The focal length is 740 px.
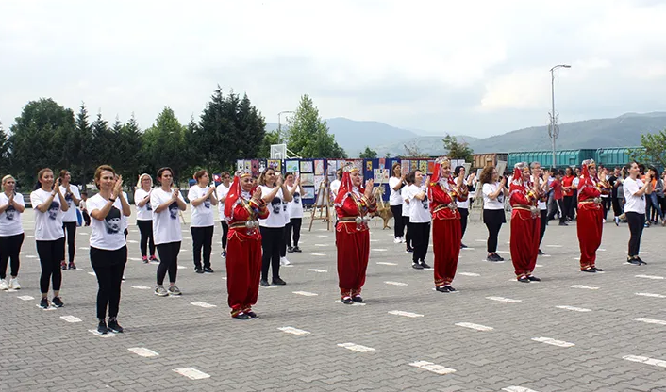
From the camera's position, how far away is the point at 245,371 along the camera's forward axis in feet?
22.4

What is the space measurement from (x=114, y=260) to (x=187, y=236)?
15425mm

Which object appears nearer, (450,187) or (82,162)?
(450,187)

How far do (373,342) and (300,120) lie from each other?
70.9m

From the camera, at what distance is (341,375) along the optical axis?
663 centimetres

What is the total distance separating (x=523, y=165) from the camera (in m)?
12.9

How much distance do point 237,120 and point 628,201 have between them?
188 feet

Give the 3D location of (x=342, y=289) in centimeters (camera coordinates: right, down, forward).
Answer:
(14, 133, 1048)

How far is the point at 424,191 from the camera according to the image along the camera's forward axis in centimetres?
1374

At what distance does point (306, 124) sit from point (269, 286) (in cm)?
6589

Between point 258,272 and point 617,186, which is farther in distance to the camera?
point 617,186

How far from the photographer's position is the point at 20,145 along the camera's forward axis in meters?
68.9

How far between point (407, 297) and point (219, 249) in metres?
9.40

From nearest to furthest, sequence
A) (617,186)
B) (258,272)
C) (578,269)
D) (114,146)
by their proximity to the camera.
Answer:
(258,272) → (578,269) → (617,186) → (114,146)

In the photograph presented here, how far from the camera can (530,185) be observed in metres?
12.7

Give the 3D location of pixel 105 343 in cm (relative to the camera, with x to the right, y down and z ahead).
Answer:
(-251, 163, 819)

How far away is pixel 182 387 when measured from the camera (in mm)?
6350

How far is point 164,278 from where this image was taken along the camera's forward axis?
12599 mm

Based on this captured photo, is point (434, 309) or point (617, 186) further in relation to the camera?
point (617, 186)

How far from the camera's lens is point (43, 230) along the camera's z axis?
10.4 metres

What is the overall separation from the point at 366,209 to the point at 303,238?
1157 centimetres

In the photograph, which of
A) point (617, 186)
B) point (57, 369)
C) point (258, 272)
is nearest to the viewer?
point (57, 369)

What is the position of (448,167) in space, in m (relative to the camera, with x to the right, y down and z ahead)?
(1.87, -0.46, 11.92)
